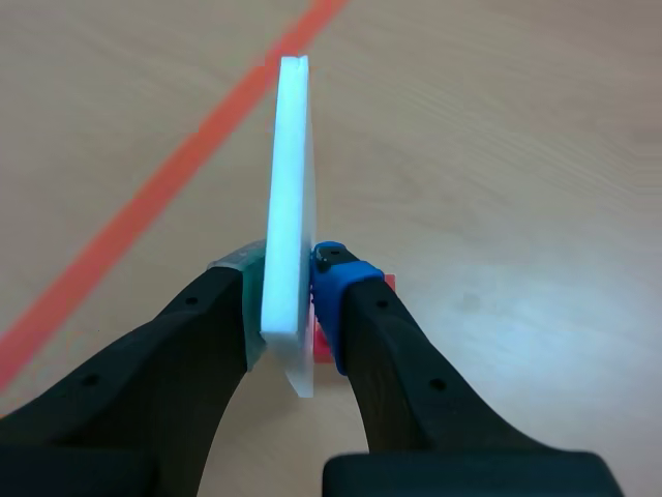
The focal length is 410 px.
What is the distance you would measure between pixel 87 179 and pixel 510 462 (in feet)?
0.818

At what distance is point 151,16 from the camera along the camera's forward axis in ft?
0.946

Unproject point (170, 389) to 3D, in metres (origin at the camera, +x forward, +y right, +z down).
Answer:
(0.075, -0.031, 0.027)

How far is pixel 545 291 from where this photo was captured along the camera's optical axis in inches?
7.36

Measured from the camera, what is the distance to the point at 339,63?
25.8 centimetres

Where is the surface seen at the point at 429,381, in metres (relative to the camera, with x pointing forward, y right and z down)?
(0.066, 0.015, 0.022)

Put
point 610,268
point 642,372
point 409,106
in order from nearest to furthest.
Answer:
point 642,372 < point 610,268 < point 409,106

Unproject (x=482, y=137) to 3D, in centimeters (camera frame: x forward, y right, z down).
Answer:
(22.8, 8.2, -6.2)

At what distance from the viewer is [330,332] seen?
0.354ft

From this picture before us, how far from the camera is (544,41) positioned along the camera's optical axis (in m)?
0.261

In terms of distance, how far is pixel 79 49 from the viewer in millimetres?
276

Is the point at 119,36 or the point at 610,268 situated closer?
the point at 610,268

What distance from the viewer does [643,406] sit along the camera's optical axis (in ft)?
0.538

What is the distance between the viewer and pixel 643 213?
0.664ft

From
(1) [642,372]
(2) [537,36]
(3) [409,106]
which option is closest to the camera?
(1) [642,372]

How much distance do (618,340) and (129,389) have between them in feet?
0.635

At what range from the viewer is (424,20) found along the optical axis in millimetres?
274

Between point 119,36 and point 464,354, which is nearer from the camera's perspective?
point 464,354

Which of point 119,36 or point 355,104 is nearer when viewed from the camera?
point 355,104

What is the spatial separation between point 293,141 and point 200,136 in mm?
163

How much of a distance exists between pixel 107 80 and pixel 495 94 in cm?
24.7

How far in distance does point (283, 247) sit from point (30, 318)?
0.175 metres

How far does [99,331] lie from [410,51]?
24.1 centimetres
